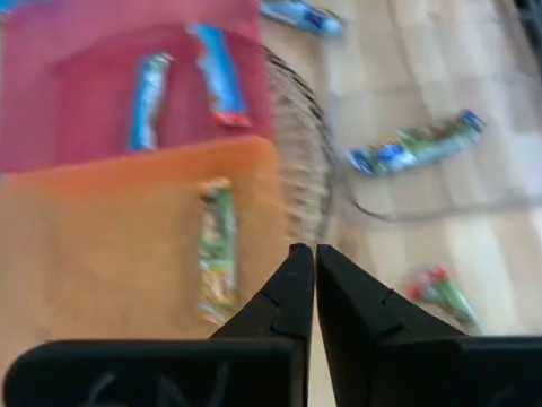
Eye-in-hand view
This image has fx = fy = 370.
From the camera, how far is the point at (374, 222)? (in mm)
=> Roughly 357 mm from the viewpoint.
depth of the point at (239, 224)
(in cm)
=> 36.5 cm, roughly.
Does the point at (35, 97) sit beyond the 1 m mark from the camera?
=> no
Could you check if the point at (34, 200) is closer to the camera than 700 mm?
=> yes
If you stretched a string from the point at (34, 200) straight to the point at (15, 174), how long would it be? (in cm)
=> I get 3.9 cm.
